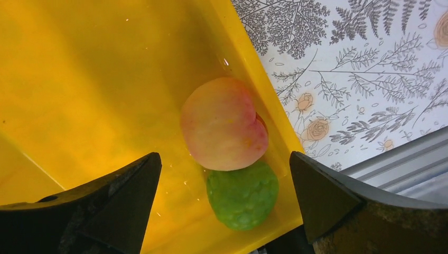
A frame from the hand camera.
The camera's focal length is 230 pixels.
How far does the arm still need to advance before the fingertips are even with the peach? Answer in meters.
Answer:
about 0.025m
